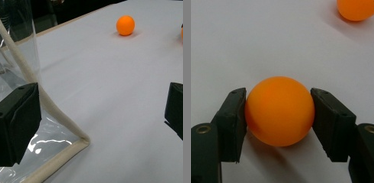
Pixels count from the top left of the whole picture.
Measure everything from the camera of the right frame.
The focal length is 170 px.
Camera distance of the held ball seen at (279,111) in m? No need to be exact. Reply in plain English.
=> I'd say 0.07 m.
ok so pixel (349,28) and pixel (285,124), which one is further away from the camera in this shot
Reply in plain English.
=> Pixel (349,28) is deeper.
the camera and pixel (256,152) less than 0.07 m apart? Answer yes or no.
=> No.
